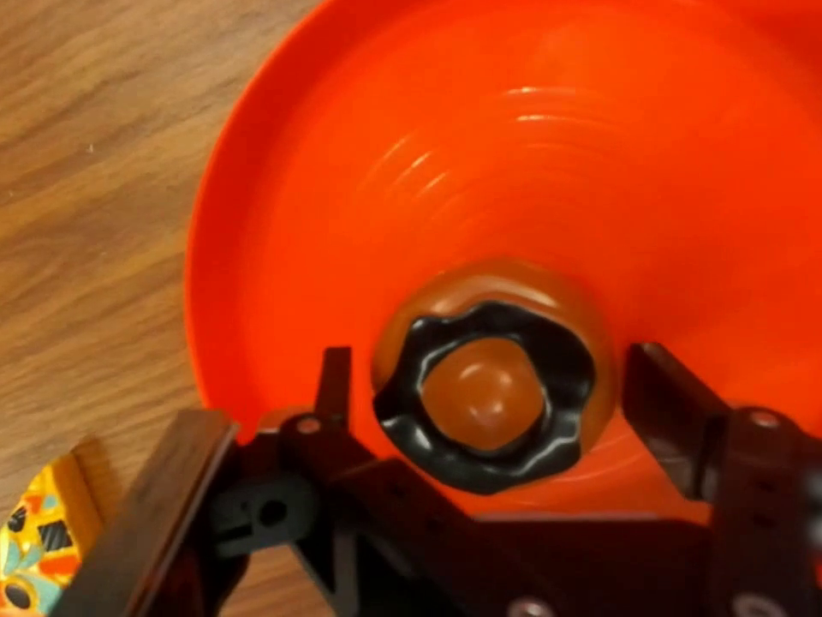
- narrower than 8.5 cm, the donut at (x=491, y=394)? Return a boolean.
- true
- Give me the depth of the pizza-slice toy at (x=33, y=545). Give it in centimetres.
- 21.0 cm
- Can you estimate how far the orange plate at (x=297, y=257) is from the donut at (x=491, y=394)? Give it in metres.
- 0.072 m
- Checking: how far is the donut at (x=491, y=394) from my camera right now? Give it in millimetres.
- 151 mm
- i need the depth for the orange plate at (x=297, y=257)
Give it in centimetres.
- 18.6 cm
